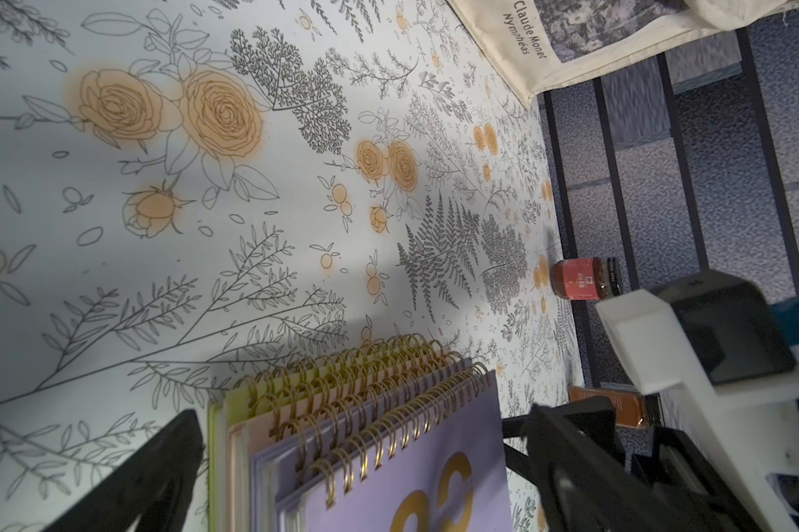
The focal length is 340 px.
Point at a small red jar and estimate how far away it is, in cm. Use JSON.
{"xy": [584, 278], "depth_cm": 50.3}
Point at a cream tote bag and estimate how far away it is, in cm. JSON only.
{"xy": [603, 4], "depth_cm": 37.8}
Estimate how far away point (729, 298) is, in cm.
11.4
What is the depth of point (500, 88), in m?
0.491
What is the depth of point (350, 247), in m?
0.212
